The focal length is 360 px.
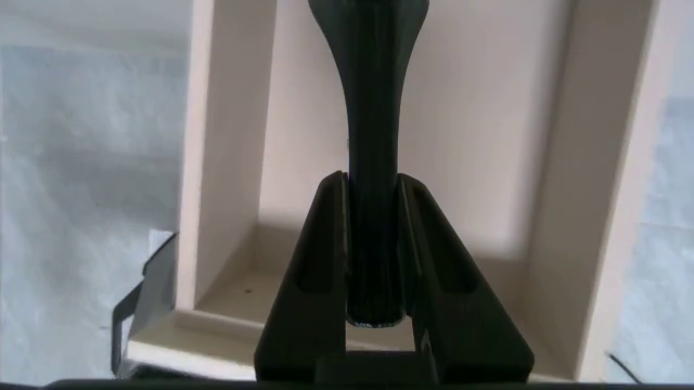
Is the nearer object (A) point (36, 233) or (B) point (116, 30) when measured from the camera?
(B) point (116, 30)

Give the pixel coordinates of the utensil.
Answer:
(369, 65)

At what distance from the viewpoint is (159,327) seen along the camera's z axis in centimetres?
30.3

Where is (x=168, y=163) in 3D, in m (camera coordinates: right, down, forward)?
(-0.442, -0.077, 0.889)

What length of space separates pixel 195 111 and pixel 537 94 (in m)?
0.358

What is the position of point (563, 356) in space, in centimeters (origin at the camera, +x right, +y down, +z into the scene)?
(18.8, 14.0, 30.0)

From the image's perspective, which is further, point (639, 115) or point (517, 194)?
point (517, 194)

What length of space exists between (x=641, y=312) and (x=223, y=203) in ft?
2.841

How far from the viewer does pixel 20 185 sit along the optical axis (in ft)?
3.130

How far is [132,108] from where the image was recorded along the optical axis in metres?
0.891

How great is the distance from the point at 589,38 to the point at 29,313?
1.404 m

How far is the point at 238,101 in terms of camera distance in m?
0.350

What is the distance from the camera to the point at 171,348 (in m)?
0.289

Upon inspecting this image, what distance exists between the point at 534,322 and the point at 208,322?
12.73 inches

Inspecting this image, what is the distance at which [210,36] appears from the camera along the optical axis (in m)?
0.292

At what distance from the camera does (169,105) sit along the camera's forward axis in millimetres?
877

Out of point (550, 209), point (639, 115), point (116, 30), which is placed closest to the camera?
point (639, 115)

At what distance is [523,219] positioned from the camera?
404mm
